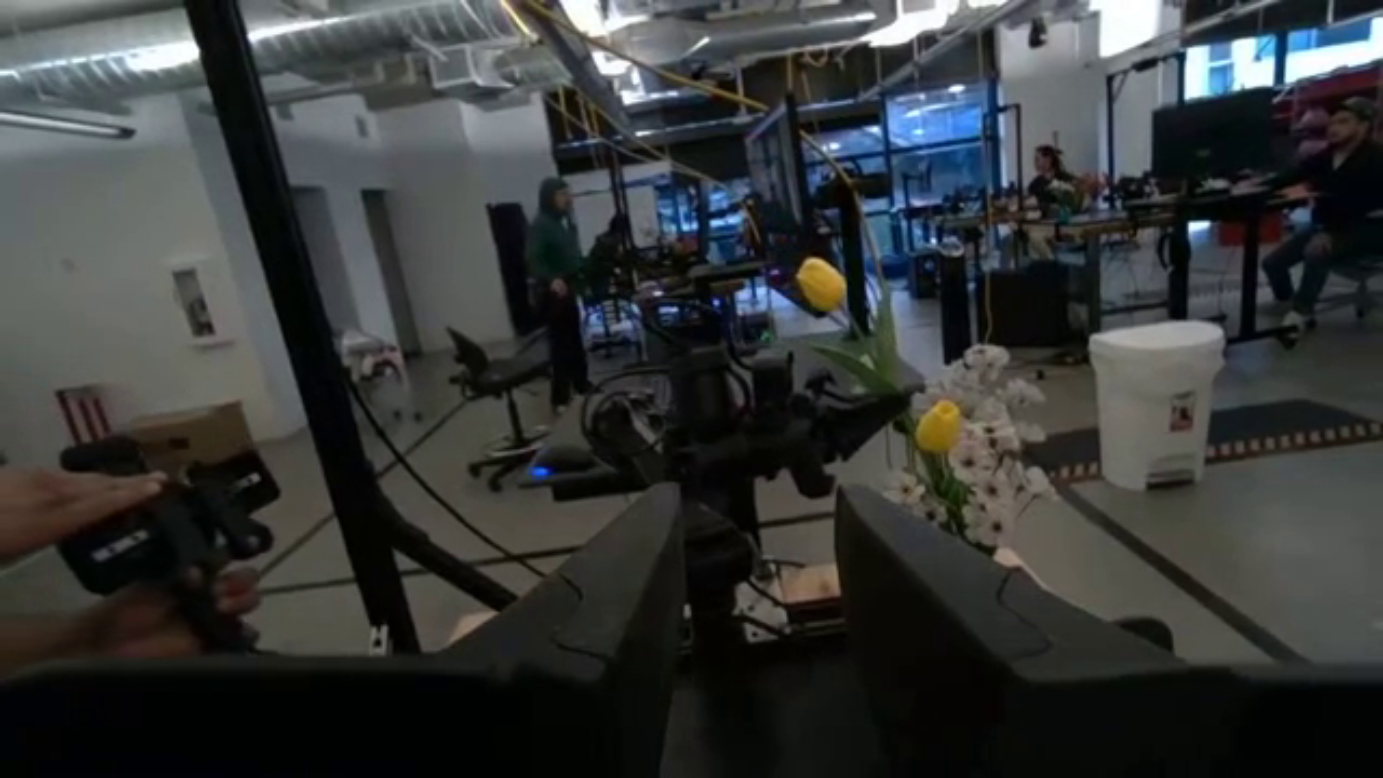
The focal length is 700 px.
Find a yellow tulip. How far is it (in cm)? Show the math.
Location: (938, 428)
Edges: (931, 453), (948, 401)
Apparent size = √((948 - 931)² + (453 - 401)²) = 55 px
Real size ≈ 4.3 cm
Depth = focal length × real size / apparent size = 700 × 4.3 / 55 = 54.7 cm
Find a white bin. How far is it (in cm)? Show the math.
Location: (1159, 359)
Edges: (1155, 325), (1170, 480)
Apparent size = √((1170 - 1155)² + (480 - 325)²) = 156 px
Real size ≈ 61.8 cm
Depth = focal length × real size / apparent size = 700 × 61.8 / 156 = 277.3 cm
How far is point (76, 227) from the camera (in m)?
4.763
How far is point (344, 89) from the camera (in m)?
5.244
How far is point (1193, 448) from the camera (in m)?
2.726
